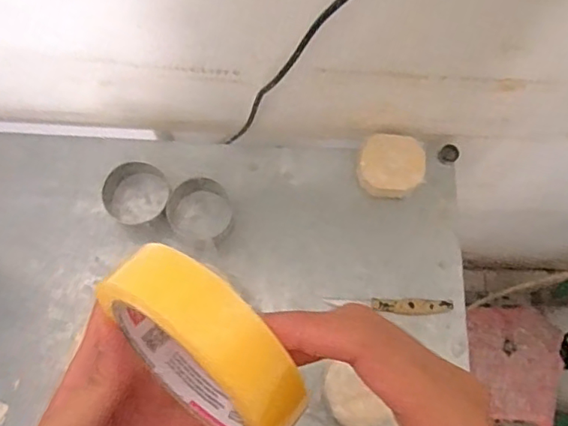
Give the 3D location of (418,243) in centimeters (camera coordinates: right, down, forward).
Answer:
(17.3, 3.9, 70.6)

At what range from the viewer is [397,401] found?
19.5 centimetres

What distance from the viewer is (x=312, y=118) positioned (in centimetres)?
71.2

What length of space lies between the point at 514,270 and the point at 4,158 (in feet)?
3.93

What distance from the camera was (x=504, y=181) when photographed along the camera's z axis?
886 mm

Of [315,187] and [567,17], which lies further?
[315,187]

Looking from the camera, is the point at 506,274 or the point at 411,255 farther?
the point at 506,274

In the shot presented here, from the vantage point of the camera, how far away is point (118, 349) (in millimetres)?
248

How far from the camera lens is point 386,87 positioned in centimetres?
63.6

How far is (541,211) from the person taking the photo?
1.00m

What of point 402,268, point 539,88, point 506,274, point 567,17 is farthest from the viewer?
point 506,274

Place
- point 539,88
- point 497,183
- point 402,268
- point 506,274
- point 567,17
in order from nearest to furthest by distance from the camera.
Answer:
1. point 567,17
2. point 539,88
3. point 402,268
4. point 497,183
5. point 506,274

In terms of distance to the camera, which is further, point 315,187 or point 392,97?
point 315,187

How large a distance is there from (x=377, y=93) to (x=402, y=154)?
91 mm

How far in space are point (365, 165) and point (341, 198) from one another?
0.06 meters

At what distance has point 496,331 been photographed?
3.931ft

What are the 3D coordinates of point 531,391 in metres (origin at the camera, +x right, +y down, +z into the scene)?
(0.538, 0.389, 1.190)

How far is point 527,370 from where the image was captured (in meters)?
1.18

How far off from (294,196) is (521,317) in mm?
780

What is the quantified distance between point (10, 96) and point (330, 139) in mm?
427

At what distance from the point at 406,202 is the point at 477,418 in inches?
21.42

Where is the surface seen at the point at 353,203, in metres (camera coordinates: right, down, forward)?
(0.094, -0.013, 0.733)

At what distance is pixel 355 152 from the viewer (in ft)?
2.45
